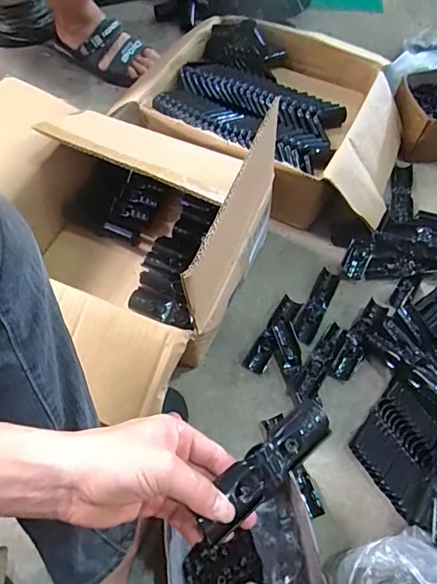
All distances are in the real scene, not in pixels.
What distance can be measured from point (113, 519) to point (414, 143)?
2.483 feet

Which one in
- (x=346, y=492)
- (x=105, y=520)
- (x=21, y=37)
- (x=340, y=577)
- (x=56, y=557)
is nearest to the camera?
(x=105, y=520)

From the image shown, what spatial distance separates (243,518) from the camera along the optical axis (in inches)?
13.48

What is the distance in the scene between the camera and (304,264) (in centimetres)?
72.7

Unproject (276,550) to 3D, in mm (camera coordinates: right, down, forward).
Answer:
(63, 283, 507)

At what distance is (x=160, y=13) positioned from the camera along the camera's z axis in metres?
1.000

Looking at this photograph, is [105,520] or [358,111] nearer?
[105,520]

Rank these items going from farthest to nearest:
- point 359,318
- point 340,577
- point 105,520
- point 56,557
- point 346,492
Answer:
point 359,318 → point 346,492 → point 340,577 → point 56,557 → point 105,520

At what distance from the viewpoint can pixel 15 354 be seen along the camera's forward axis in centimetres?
36.8

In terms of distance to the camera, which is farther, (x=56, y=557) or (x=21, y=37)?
(x=21, y=37)

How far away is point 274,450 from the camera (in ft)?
1.163

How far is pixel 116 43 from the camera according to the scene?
89.0cm

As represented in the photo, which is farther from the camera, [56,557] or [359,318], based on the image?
[359,318]

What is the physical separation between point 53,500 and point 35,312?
0.489 feet

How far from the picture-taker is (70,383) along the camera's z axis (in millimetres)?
426

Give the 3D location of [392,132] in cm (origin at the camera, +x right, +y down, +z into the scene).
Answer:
(30.3, -27.7, 78.3)

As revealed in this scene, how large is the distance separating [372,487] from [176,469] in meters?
0.391

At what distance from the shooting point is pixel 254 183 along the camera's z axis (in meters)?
0.579

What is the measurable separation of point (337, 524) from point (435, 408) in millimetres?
189

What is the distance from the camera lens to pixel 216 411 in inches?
25.77

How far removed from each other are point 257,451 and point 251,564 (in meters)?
0.255

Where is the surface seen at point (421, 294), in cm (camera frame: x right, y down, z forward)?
(31.8, 0.4, 71.4)

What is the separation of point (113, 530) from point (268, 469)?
0.697 ft
